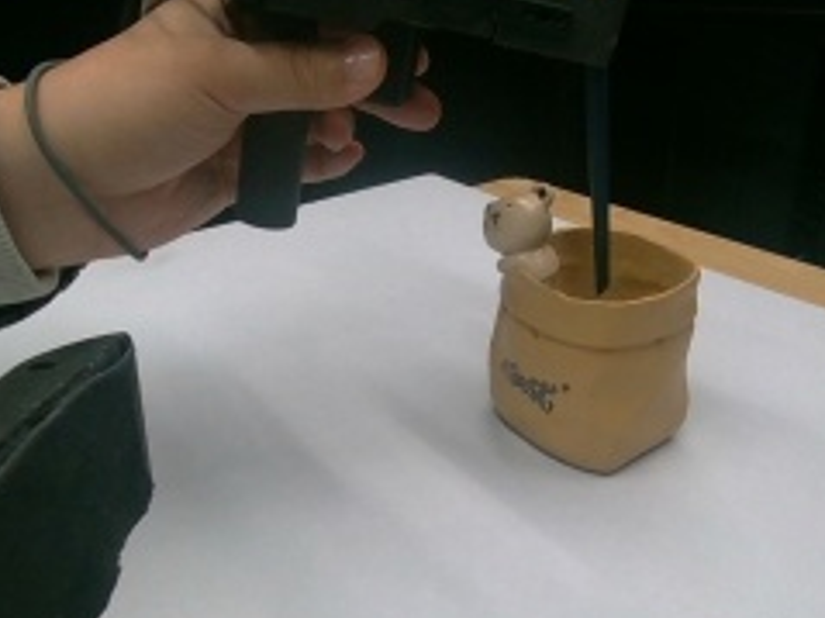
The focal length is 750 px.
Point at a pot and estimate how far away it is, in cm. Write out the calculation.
Position in the image: (591, 350)
Edge pixels: (491, 336), (684, 353)
Span in the image = √((684 - 491)² + (353 - 336)²) = 194 px
Real span ≈ 7.7 cm
Distance = focal length · real span / span in the image = 750 · 7.7 / 194 = 29.8 cm
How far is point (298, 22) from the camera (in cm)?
23.9
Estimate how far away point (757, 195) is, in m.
1.544
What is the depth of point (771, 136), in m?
1.482
